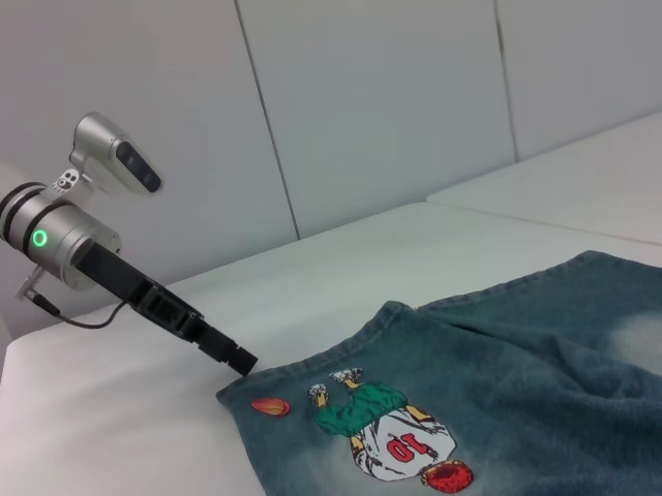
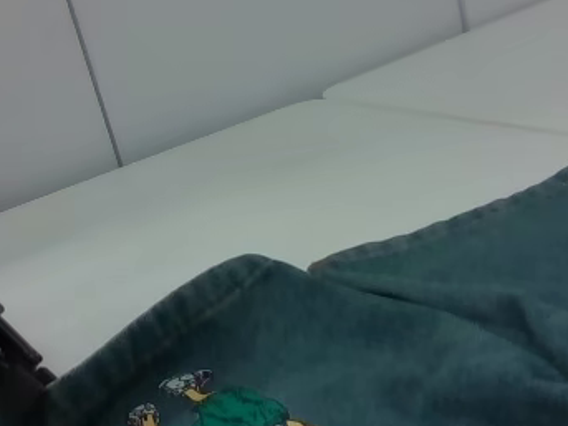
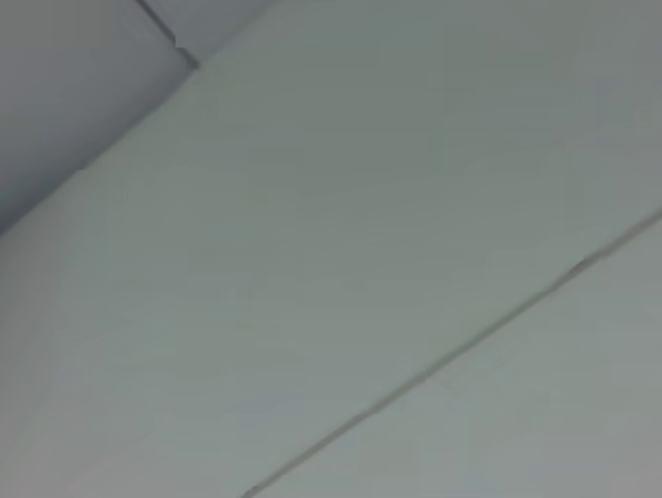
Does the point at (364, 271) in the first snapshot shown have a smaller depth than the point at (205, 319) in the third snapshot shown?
no
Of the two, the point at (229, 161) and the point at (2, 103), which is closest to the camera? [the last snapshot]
point at (229, 161)
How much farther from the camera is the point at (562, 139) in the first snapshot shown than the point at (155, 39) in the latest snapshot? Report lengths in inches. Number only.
6.8
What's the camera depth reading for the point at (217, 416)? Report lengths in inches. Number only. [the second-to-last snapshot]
17.1
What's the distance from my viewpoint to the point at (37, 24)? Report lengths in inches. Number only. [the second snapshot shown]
34.0
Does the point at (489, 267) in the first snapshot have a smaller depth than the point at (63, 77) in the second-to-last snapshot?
yes
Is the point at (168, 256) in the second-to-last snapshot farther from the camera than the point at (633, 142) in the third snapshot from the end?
no
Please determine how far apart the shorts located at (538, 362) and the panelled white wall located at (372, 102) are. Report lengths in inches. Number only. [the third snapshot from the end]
24.2
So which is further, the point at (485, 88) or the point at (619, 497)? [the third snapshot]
point at (485, 88)
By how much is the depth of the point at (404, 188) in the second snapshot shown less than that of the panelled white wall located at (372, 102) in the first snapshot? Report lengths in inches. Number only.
10.5
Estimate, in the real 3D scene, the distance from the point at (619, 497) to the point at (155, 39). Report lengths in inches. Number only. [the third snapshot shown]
26.5
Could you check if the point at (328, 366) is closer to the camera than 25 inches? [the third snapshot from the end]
yes
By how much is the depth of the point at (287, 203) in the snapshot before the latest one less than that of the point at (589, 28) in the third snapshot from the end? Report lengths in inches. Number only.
12.9
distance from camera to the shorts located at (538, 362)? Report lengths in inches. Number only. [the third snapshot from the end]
15.7
